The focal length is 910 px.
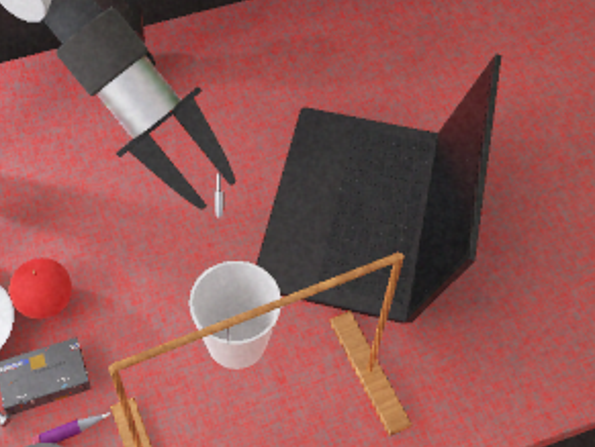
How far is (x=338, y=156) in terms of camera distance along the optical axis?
1297 millimetres

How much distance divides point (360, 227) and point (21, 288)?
0.45 m

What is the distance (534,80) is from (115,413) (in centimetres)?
79.2

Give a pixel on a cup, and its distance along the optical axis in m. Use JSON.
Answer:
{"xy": [232, 299], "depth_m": 0.979}

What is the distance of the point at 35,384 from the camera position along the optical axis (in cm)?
108.7

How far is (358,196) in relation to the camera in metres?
1.26

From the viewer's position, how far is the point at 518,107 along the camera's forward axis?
1.37 meters

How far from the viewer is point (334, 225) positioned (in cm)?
123.7

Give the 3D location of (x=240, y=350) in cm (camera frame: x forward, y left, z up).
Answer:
(90.7, 5.7, -12.5)

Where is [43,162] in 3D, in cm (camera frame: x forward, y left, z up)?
(128.6, 36.5, 8.8)

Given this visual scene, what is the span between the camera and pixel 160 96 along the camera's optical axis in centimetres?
86.7

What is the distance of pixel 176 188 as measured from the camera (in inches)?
35.59

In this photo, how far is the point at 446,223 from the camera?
1.13 m
